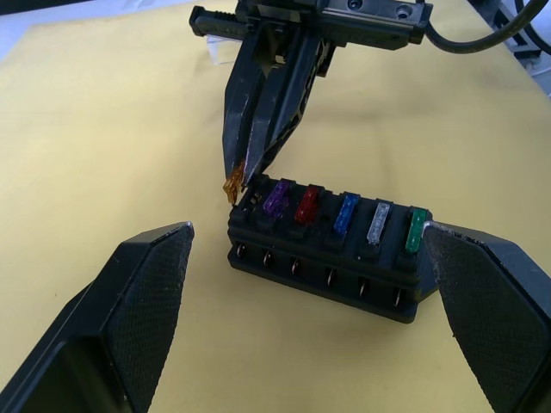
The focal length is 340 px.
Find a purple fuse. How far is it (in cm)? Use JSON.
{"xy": [276, 202], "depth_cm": 16.5}
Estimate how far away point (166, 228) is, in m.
0.10
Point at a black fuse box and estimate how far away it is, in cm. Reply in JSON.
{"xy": [381, 279], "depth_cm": 14.6}
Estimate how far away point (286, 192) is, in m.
0.17
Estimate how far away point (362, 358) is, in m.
0.15
